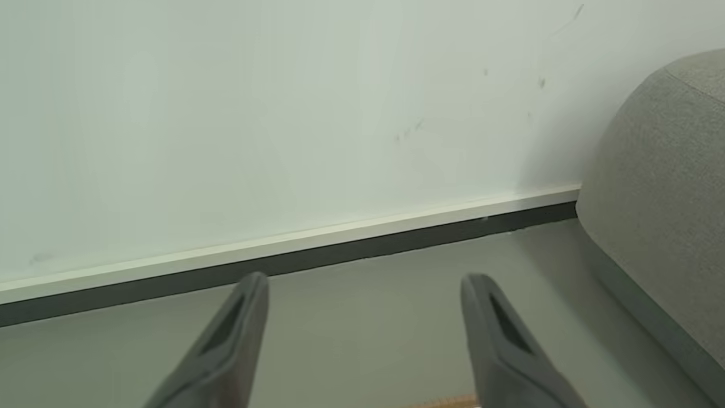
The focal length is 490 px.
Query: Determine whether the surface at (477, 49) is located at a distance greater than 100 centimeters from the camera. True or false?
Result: False.
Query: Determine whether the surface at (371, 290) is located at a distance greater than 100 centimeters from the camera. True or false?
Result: False.
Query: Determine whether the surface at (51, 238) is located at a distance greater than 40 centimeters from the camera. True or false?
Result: True.
